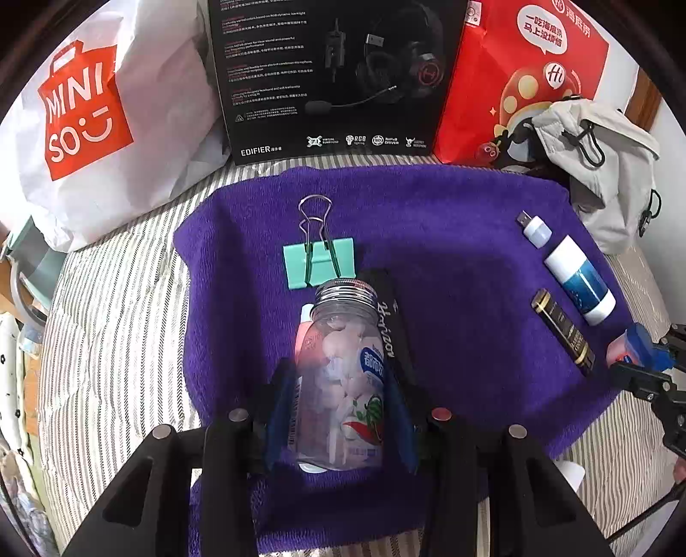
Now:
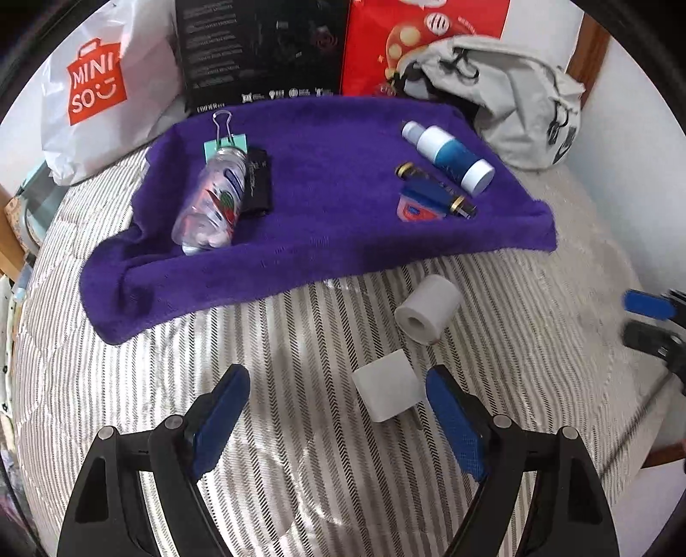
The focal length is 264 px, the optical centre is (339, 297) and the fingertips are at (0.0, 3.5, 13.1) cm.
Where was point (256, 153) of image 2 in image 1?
[379, 281]
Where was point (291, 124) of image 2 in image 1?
[398, 209]
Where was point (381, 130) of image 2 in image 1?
[496, 218]
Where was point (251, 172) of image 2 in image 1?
[381, 322]
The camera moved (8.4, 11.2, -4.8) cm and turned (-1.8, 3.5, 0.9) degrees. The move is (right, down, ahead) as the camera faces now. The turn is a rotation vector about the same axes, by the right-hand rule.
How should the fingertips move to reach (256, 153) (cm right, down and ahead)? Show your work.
Same point in image 1: (379, 281)
Lens distortion: too large to triangulate
Depth by eye ~ 20.4 cm
Right of the camera ~ -7.4 cm
Down from the camera ~ -13.0 cm
Offset = (right, down, depth) - fingertips = (-7.4, -13.0, 20.4) - (0.0, 3.5, 13.1) = (-7.4, -16.5, 7.3) cm
If I closed now, would that point be between the fingertips? no
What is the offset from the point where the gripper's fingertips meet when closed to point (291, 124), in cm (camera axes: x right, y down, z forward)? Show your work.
Same point in image 1: (398, 209)
Lens distortion: too large to triangulate
Depth by eye ~ 23.8 cm
Right of the camera ~ -5.2 cm
Down from the camera ~ -18.7 cm
Offset = (right, down, depth) - fingertips = (-5.2, -18.7, 23.8) - (0.0, 3.5, 13.1) = (-5.2, -22.2, 10.7) cm
If I closed now, would that point be between the fingertips? no
